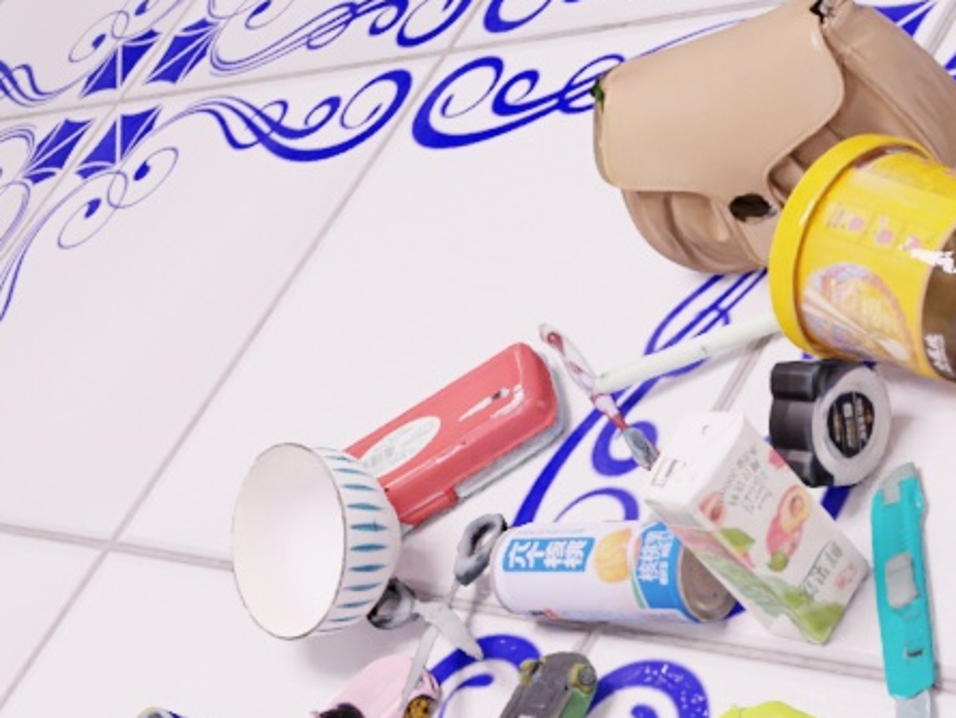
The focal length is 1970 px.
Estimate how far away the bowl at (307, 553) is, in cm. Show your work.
Edges: (293, 442), (293, 640)
True span ≈ 11.7 cm
Span in the image = 640 - 442 = 198 px
Distance from the camera = focal length * true span / span in the image = 1970 * 11.7 / 198 = 116.4 cm
